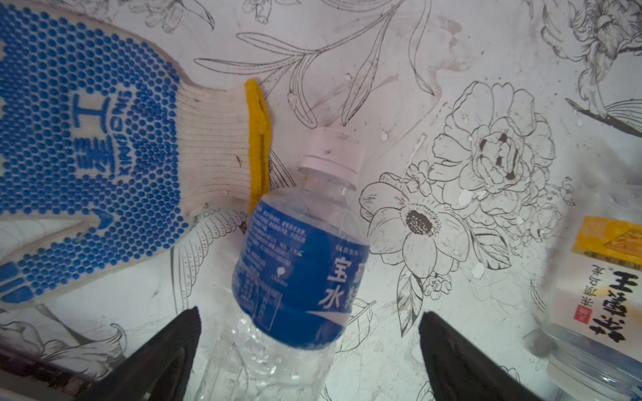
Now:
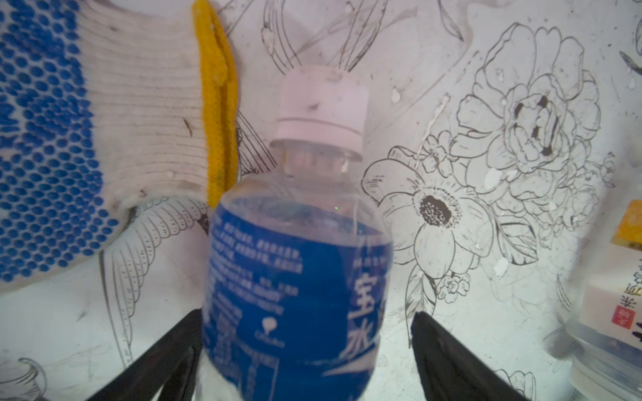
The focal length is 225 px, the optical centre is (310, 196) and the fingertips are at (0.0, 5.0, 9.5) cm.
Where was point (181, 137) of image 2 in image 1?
[233, 167]
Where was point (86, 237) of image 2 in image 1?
[166, 235]
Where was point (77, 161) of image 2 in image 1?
[166, 184]
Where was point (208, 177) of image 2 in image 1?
[250, 194]
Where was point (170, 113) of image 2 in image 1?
[227, 151]
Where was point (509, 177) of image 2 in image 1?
[479, 196]
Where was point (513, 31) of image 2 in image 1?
[473, 87]
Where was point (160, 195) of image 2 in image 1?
[217, 207]
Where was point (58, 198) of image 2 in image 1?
[150, 208]
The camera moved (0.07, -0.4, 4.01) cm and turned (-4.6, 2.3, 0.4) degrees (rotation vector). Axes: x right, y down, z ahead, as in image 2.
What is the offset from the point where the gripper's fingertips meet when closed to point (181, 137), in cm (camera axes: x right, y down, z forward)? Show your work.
In image 1: (233, 167)
Lens distortion: small
Without the rotation = (233, 167) rotated by (4.6, -2.3, -0.4) degrees = (221, 148)
Shift in x = 221 - 181 = 40 px
Pixels from centre = 221 - 310 = -89 px
Depth = (focal length × move right - pixels from centre × move ahead) / shift = (225 × 0.07 - (-89) × 4.01) / 40 = (15.75 - (-356.89)) / 40 = 372.64 / 40 = 9.3 cm
Right of the camera ≈ -5.3 cm
Down from the camera ≈ -2.3 cm
From the fingertips = (right, down, depth) - fingertips = (-5.3, -2.3, 9.3) - (0.0, 5.0, 9.5) = (-5.3, -7.3, -0.2) cm
Would the fingertips close on that exact spot? no
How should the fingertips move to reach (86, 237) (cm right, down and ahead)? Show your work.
In image 1: (166, 235)
Lens distortion: small
Without the rotation = (166, 235) rotated by (4.6, -2.3, -0.4) degrees = (155, 218)
Shift in x = 155 - 86 = 69 px
Pixels from centre = 155 - 310 = -155 px
Depth = (focal length × move right - pixels from centre × move ahead) / shift = (225 × 0.07 - (-155) × 4.01) / 69 = (15.75 - (-621.55)) / 69 = 637.3 / 69 = 9.2 cm
Right of the camera = (x - centre x) × depth / focal length = (86 - 310) × 9.2 / 225 = -9.2 cm
Down from the camera = (y - centre y) × depth / focal length = (237 - 196) × 9.2 / 225 = 1.7 cm
From the fingertips = (right, down, depth) - fingertips = (-9.2, 1.7, 9.2) - (0.0, 5.0, 9.5) = (-9.2, -3.3, -0.3) cm
Would the fingertips close on that exact spot? no
